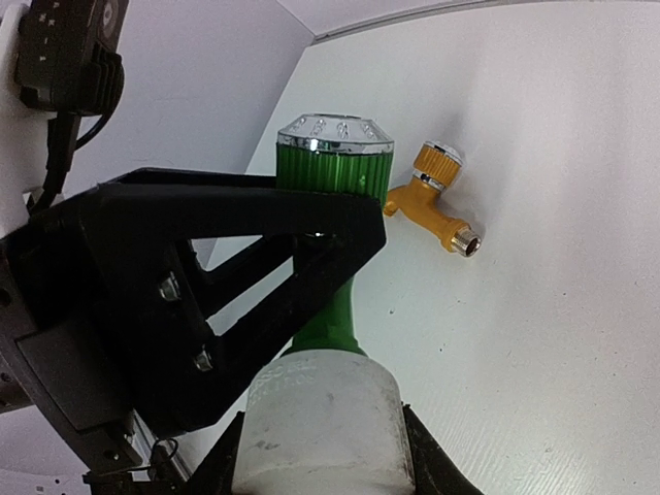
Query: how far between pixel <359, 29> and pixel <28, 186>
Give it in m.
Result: 0.546 metres
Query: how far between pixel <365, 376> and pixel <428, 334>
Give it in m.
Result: 0.209 metres
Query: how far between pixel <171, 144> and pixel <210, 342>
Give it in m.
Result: 0.479 metres
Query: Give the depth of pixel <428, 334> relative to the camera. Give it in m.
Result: 0.273 metres
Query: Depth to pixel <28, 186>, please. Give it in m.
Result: 0.079 metres
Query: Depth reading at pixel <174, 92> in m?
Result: 0.464 metres
